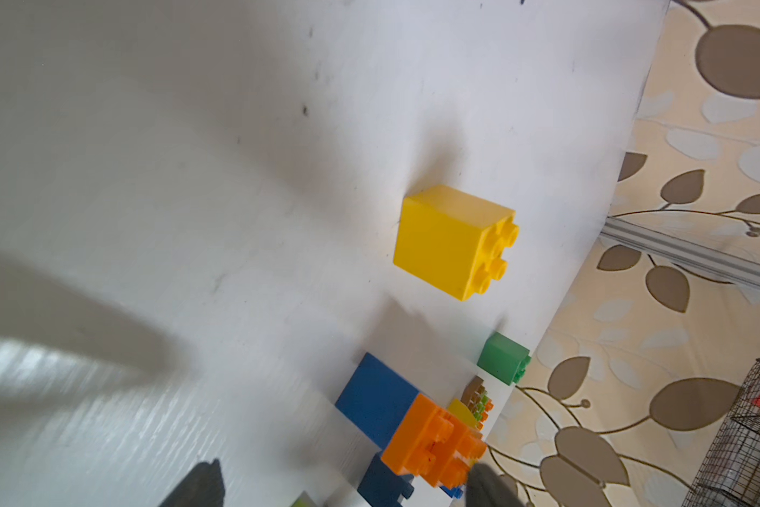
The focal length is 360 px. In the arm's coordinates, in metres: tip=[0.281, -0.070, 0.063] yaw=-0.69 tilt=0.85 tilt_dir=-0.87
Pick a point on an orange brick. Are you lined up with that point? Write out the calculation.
Orange brick: pixel (430, 442)
Going straight down, the gripper lands at: (232, 375)
Gap right in the image ≈ 0.062 m
Gap up in the image ≈ -0.060 m
Image right, in the arm's axes = (cos(yaw), sin(yaw)) = (cos(-0.69), sin(-0.69)) = (0.771, -0.637)
Image up, in the arm's axes = (-sin(yaw), cos(yaw)) = (0.637, 0.771)
Move = gap right × image right + gap up × image up = 0.062 × (0.771, -0.637) + (-0.060) × (0.637, 0.771) = (0.010, -0.086) m
New position = tip + move = (0.281, -0.070) + (0.010, -0.086) = (0.291, -0.156) m
Length of the move = √(0.010² + (-0.086)²) = 0.087 m
Lined up (within 0.02 m)? 0.087 ≥ 0.02, so no
